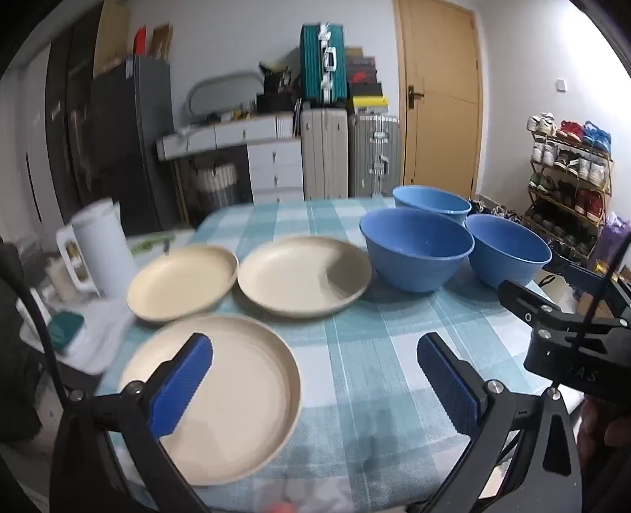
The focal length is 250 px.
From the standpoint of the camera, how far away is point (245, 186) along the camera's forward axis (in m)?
1.656

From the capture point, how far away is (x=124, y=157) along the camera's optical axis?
124.9 centimetres

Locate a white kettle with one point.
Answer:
(101, 245)

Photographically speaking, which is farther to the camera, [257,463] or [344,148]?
[344,148]

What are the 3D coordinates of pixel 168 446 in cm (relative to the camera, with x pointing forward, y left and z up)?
(14.4, 13.7, -17.4)

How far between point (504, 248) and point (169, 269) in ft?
2.063

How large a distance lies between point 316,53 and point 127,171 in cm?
151.0

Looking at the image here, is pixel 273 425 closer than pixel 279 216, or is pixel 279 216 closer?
pixel 273 425

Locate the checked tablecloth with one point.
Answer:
(357,377)

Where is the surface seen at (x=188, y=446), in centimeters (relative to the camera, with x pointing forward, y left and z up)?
(14.9, 11.5, -17.1)

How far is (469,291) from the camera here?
329 mm

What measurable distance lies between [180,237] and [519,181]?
2456mm

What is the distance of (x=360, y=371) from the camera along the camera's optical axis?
23.1 centimetres

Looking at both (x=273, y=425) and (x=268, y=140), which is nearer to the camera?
(x=273, y=425)

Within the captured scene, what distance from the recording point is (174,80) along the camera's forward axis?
1.401m

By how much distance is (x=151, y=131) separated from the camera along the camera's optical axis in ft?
4.301

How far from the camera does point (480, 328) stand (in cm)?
26.2

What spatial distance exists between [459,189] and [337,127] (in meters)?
1.542

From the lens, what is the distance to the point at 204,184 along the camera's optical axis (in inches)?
58.19
